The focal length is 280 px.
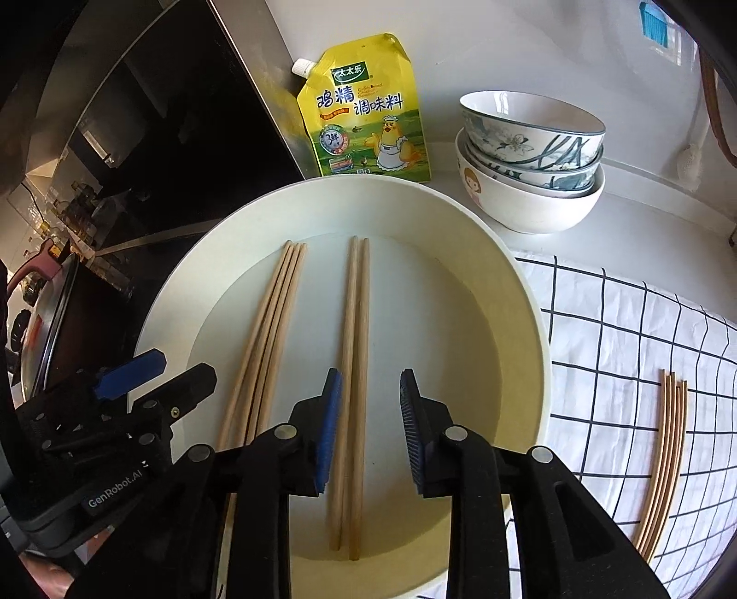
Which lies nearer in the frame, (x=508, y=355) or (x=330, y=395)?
(x=330, y=395)

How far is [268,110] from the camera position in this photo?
7.71 inches

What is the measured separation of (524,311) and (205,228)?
428 mm

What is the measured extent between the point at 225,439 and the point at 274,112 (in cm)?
28.6

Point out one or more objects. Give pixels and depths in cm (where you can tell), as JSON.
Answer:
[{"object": "yellow seasoning pouch", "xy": [366, 111], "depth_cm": 23.7}, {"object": "basin floor", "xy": [461, 350], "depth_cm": 17.6}, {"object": "counter", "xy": [645, 221]}, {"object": "checked cloth", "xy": [622, 332]}]

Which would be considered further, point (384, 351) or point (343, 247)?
point (343, 247)

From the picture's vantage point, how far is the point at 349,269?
0.224m

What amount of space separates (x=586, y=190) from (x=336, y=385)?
211 millimetres

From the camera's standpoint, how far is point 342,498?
0.149m

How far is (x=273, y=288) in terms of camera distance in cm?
23.3

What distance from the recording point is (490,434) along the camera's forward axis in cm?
14.8

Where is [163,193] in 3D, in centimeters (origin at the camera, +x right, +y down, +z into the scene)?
(-30.7, -18.0, 30.8)

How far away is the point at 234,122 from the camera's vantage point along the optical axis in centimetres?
20.3

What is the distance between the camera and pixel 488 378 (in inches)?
6.46

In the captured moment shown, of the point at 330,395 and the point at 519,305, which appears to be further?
the point at 519,305

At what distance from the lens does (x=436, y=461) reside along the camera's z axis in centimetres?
7.0

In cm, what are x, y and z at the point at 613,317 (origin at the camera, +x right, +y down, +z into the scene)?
(19.7, 0.2, 16.7)

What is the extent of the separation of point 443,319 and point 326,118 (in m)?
0.237
